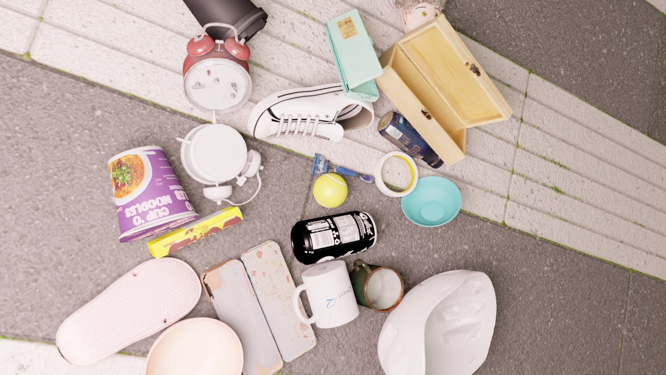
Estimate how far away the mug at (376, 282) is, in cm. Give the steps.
Edges: (349, 274), (404, 289)
True span ≈ 10.9 cm
Apparent span = √((404 − 349)² + (289 − 274)²) = 57 px
Focal length ≈ 480 px
Distance = focal length × true span ÷ apparent span = 480 × 10.9 ÷ 57 = 91.8 cm
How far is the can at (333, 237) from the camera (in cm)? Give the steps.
Edges: (291, 245), (376, 228)
True span ≈ 16.0 cm
Apparent span = √((376 − 291)² + (245 − 228)²) = 87 px
Distance = focal length × true span ÷ apparent span = 480 × 16.0 ÷ 87 = 88.3 cm
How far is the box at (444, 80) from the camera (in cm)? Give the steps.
Edges: (380, 56), (465, 156)
True span ≈ 26.6 cm
Apparent span = √((465 − 380)² + (156 − 56)²) = 131 px
Distance = focal length × true span ÷ apparent span = 480 × 26.6 ÷ 131 = 97.5 cm
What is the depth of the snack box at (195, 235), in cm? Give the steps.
Edges: (150, 252), (240, 210)
True span ≈ 16.3 cm
Apparent span = √((240 − 150)² + (252 − 210)²) = 99 px
Distance = focal length × true span ÷ apparent span = 480 × 16.3 ÷ 99 = 79.0 cm
